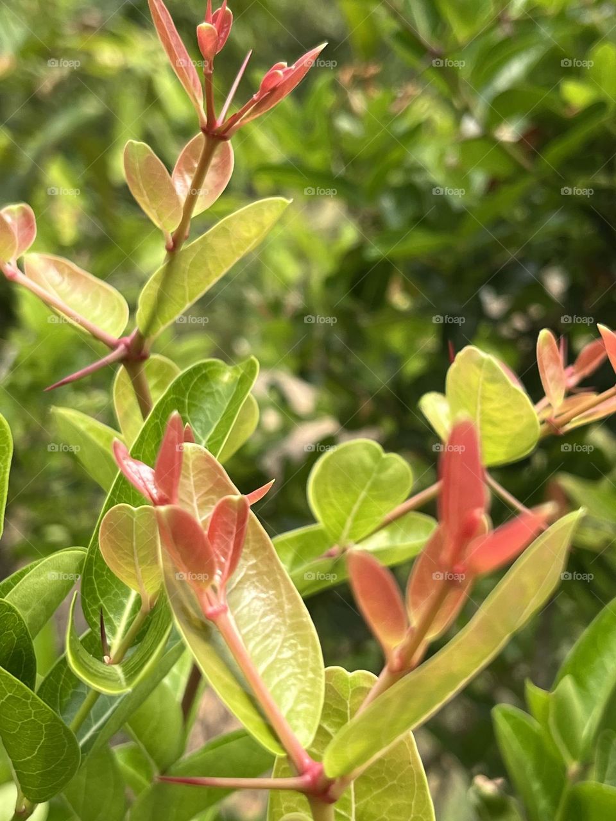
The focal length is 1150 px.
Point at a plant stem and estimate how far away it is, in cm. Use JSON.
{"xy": [261, 692], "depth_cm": 15.9}
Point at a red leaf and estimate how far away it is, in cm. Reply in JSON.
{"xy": [378, 598], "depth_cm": 15.0}
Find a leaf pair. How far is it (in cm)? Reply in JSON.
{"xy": [176, 184], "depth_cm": 21.2}
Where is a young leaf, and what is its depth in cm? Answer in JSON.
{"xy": [253, 616], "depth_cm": 17.4}
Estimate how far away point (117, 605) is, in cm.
20.8
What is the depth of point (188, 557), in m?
0.158
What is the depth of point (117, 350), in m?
0.221
